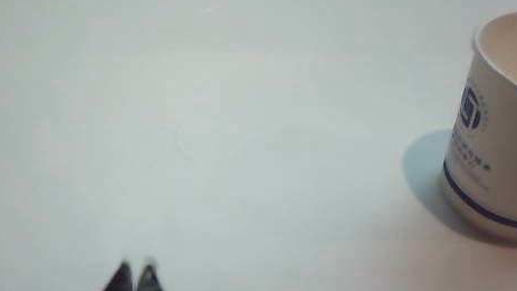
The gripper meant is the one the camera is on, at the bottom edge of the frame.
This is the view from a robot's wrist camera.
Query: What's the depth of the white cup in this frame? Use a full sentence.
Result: From the lens, the white cup is about 0.206m away.
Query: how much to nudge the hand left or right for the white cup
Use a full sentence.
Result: The lateral offset of the white cup from the gripper fingertips is 0.134m to the right.
